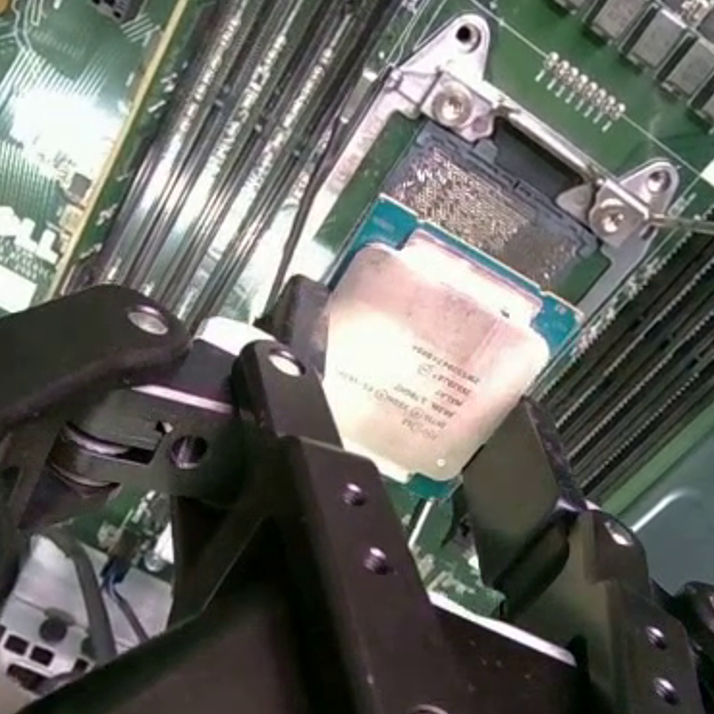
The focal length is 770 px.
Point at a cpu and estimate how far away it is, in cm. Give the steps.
Pixel: (437, 350)
Opposite edges: (330, 300), (511, 408)
Apparent size = √((511 - 330)² + (408 - 300)²) = 211 px
True size ≈ 4.3 cm
Depth = focal length · true size / apparent size = 770 · 4.3 / 211 = 15.7 cm
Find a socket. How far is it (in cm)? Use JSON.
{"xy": [479, 190], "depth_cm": 18.0}
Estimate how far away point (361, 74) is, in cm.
17.1
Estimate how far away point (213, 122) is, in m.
0.176
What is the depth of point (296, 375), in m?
0.114
